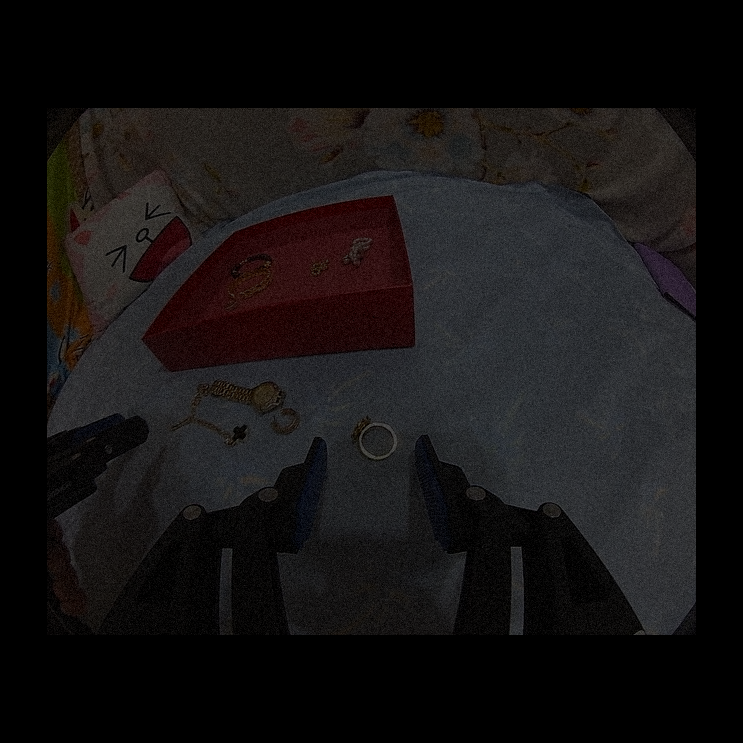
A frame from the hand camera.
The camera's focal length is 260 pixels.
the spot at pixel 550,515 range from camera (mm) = 59
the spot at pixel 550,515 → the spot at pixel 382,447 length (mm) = 94
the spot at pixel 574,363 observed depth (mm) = 150
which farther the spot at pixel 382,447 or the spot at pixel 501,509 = spot at pixel 382,447
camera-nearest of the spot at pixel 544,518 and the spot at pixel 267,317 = spot at pixel 544,518
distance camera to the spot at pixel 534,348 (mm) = 163
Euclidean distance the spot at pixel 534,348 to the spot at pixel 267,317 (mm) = 186
